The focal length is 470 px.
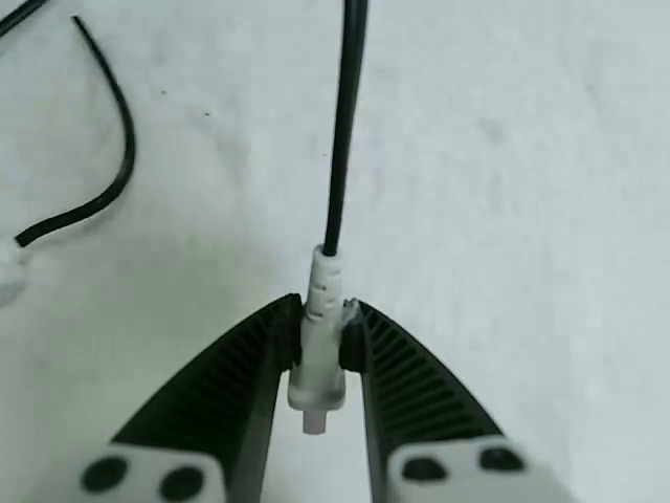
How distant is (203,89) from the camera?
0.207m

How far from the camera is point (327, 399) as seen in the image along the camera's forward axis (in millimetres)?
131

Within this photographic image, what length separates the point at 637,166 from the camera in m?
0.199

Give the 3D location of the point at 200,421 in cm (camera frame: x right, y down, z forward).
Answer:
(-2.7, 3.1, 8.7)

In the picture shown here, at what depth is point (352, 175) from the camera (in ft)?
0.662

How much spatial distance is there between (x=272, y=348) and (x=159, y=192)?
11.9cm

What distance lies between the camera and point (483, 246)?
0.197 m

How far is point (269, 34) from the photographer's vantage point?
20.9 cm

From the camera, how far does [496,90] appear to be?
204 mm

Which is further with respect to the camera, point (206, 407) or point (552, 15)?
point (552, 15)

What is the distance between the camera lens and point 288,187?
7.96 inches

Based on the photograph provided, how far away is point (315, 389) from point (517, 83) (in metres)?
0.157

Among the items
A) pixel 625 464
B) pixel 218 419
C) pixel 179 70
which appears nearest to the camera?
pixel 218 419

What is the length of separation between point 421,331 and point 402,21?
0.443ft

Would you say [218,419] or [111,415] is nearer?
[218,419]

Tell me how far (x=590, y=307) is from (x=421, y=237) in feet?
0.243

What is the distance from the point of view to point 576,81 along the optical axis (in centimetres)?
20.4

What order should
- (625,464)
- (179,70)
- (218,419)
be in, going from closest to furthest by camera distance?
(218,419) → (625,464) → (179,70)

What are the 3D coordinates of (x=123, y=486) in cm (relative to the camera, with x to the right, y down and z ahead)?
(-3.3, 3.4, 6.9)

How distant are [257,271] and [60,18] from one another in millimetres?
147

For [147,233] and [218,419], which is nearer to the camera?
[218,419]

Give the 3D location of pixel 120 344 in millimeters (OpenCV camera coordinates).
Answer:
(-93, 39, 198)

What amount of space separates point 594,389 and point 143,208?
20.0 centimetres
